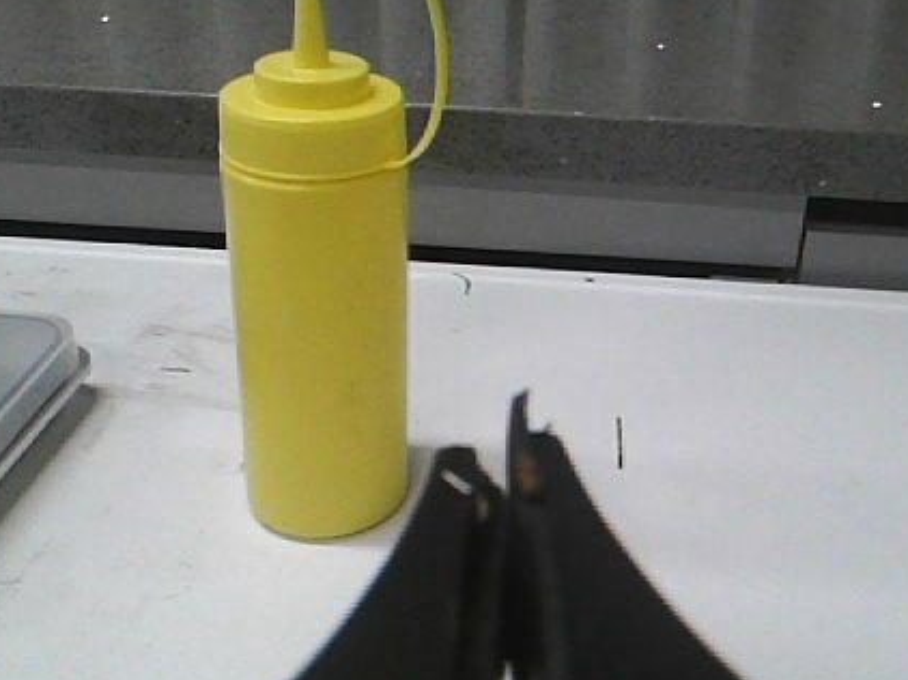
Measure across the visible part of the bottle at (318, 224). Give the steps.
True span ≈ 6.0 cm
Edges: (227, 224), (407, 224)
Apparent span = 407 - 227 = 180 px
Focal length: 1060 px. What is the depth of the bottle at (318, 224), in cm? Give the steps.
Distance from the camera = focal length × true span / apparent span = 1060 × 6.0 / 180 = 35.3 cm
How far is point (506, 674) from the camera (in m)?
0.097
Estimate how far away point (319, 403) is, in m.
0.369
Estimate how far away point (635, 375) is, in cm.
50.9
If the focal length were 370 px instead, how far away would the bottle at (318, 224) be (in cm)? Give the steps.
Distance from the camera = focal length × true span / apparent span = 370 × 6.0 / 180 = 12.3 cm
